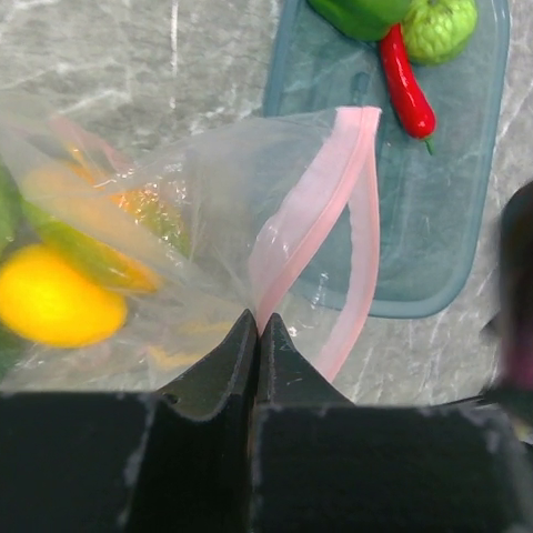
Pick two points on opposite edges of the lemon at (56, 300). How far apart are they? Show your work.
Physical size ≈ 5.4 cm
Edge pixels: (30, 339), (77, 271)
Apparent size = √((77 - 30)² + (339 - 271)²) = 83 px
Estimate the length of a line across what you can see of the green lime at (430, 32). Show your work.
Physical size ≈ 6.7 cm
Edge pixels: (403, 32), (473, 32)
Apparent size = 473 - 403 = 70 px
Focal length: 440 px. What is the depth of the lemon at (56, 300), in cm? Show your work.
Distance = focal length × physical size / apparent size = 440 × 5.4 / 83 = 28.6 cm
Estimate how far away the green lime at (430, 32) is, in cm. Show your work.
Distance = focal length × physical size / apparent size = 440 × 6.7 / 70 = 42.1 cm
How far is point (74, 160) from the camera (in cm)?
30.6
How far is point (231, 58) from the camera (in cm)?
37.6
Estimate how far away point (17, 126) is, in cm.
29.6
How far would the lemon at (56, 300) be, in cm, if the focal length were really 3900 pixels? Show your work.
Distance = focal length × physical size / apparent size = 3900 × 5.4 / 83 = 253.7 cm
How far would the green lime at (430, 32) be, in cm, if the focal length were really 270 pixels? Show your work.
Distance = focal length × physical size / apparent size = 270 × 6.7 / 70 = 25.8 cm
